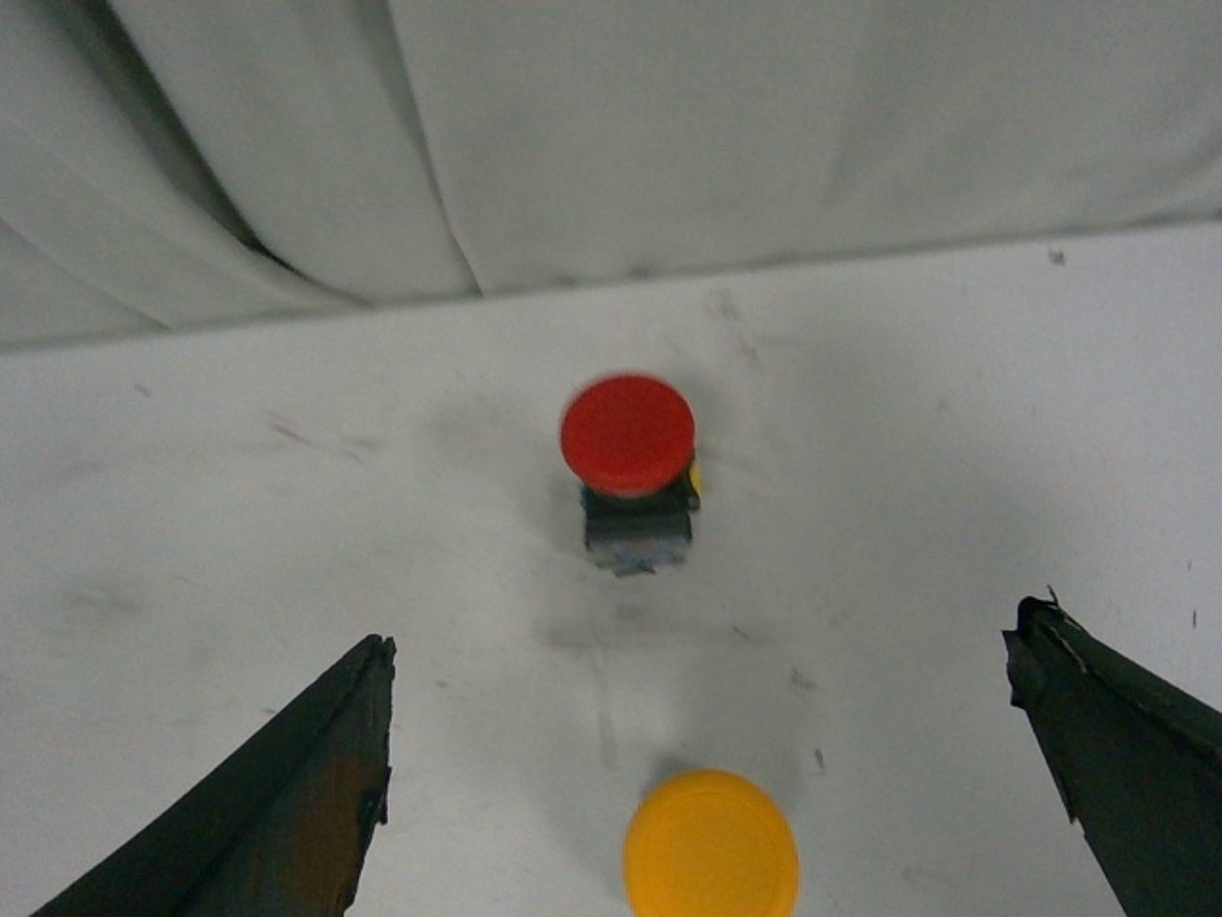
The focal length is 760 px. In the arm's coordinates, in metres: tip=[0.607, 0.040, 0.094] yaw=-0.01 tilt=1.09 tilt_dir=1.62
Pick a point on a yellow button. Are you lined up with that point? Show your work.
Yellow button: pixel (711, 851)
Going straight down, the gripper lands at: (678, 768)
Error right in the picture ≈ 0.006 m
Error up in the picture ≈ -0.018 m
Picture right, in the arm's axes = (cos(yaw), sin(yaw)) = (cos(-0.01), sin(-0.01)) = (1.000, -0.010)
Picture up, in the arm's axes = (-sin(yaw), cos(yaw)) = (0.010, 1.000)
Move = error right * picture right + error up * picture up = 0.006 * (1.000, -0.010) + (-0.018) * (0.010, 1.000) = (0.006, -0.018) m
Goal = tip + move = (0.607, 0.040) + (0.006, -0.018) = (0.613, 0.022) m
Distance to move = sqrt(0.006^2 + (-0.018)^2) = 0.019 m
Lined up (within 0.02 m)? 0.019 < 0.02, so yes
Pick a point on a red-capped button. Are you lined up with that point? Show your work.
Red-capped button: pixel (631, 428)
Going straight down, the gripper lands at: (678, 768)
Error right in the picture ≈ -0.011 m
Error up in the picture ≈ 0.089 m
Picture right, in the arm's axes = (cos(yaw), sin(yaw)) = (cos(-0.01), sin(-0.01)) = (1.000, -0.010)
Picture up, in the arm's axes = (-sin(yaw), cos(yaw)) = (0.010, 1.000)
Move = error right * picture right + error up * picture up = -0.011 * (1.000, -0.010) + 0.089 * (0.010, 1.000) = (-0.010, 0.089) m
Goal = tip + move = (0.607, 0.040) + (-0.010, 0.089) = (0.597, 0.129) m
Distance to move = sqrt((-0.010)^2 + 0.089^2) = 0.090 m
Lined up (within 0.02 m)? 0.090 >= 0.02, so no
